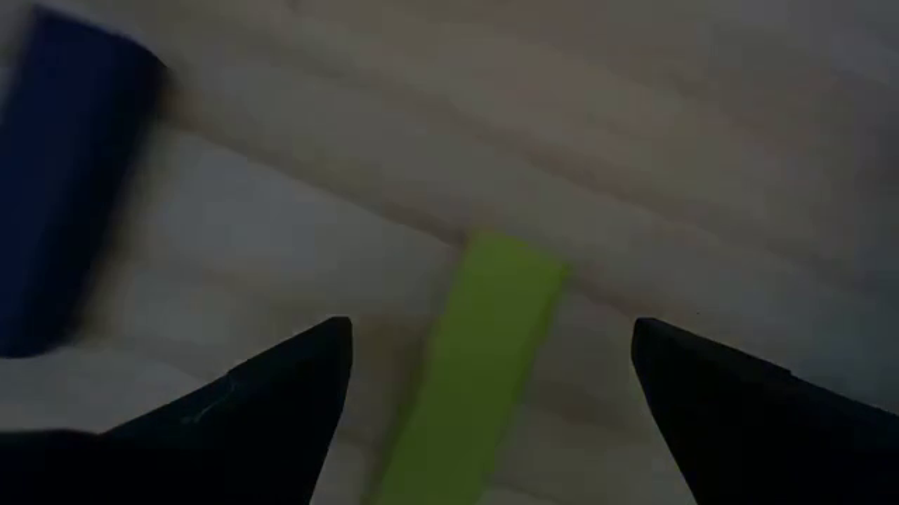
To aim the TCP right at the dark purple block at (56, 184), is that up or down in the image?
Up.

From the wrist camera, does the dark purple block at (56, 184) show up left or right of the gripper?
Left.

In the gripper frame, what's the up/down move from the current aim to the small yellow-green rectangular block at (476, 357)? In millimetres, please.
Down 9 mm.

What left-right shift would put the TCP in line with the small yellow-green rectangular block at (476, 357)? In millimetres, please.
Left 4 mm.

